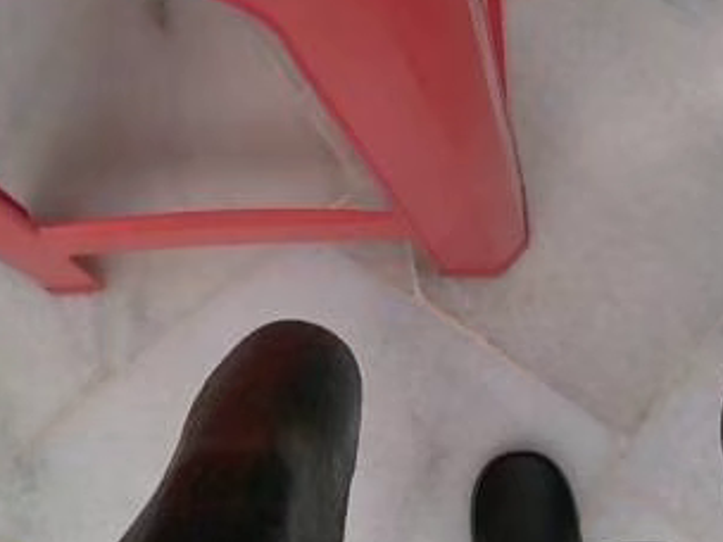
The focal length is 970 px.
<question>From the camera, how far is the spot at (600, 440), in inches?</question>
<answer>roughly 24.3 in</answer>
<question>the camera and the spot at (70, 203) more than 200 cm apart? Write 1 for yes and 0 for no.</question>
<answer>0</answer>
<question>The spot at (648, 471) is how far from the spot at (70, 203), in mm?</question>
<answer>roughly 426 mm</answer>
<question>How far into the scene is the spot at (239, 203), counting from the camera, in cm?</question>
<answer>roughly 67.0 cm</answer>
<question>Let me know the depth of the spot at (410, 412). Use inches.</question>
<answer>roughly 25.0 in</answer>
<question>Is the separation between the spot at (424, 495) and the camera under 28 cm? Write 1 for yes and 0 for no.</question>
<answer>0</answer>
